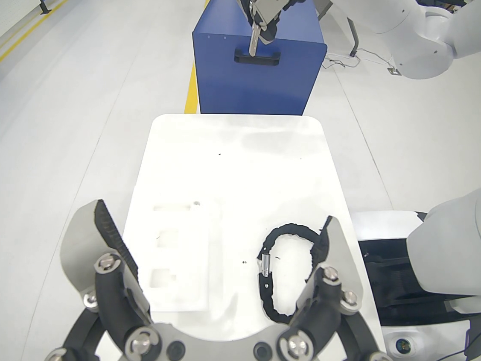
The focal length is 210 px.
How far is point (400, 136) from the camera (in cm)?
157.5
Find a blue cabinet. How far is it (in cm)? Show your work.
Pixel: (258, 85)
Endpoints: (193, 45), (327, 48)
Size in the image = √((327 − 193)² + (48 − 45)²) = 134 px
Real size ≈ 40.7 cm
Distance from the camera = focal length × real size / size in the image = 210 × 40.7 / 134 = 63.8 cm
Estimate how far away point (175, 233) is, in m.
0.49
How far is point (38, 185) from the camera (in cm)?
132.4
